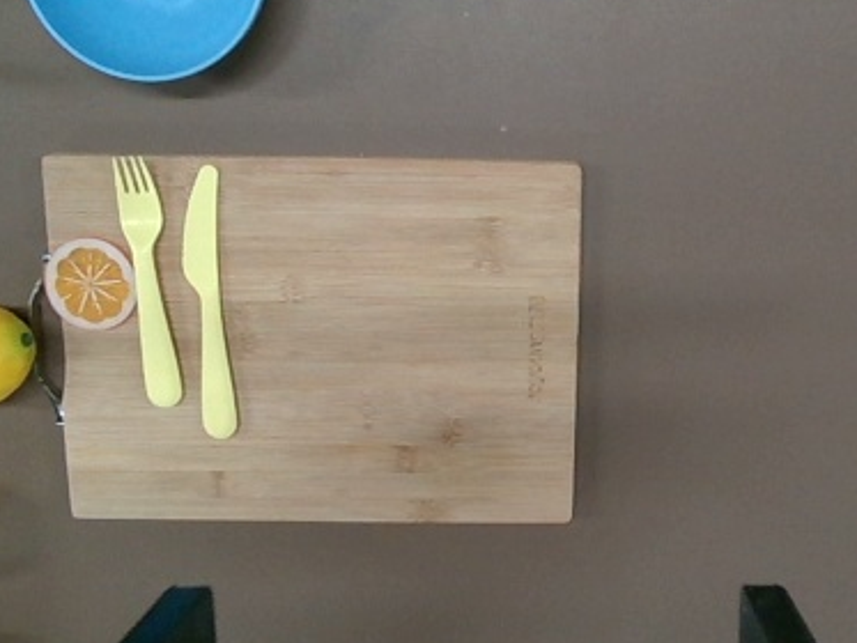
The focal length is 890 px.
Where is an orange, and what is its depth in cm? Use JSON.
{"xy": [86, 276], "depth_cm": 55.0}
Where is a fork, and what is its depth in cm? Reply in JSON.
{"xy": [139, 196], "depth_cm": 54.1}
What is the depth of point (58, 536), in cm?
59.5
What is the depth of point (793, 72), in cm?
55.5
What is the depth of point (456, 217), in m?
0.553
